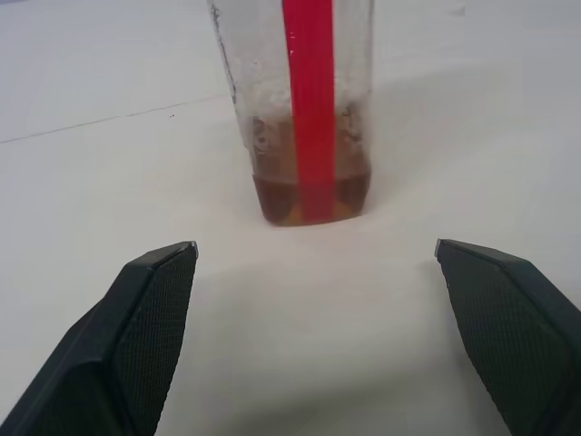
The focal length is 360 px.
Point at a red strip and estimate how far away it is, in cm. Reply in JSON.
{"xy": [307, 17], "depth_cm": 9.9}
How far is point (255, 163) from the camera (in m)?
0.124
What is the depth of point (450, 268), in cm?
9.4
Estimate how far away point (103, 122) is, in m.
0.214
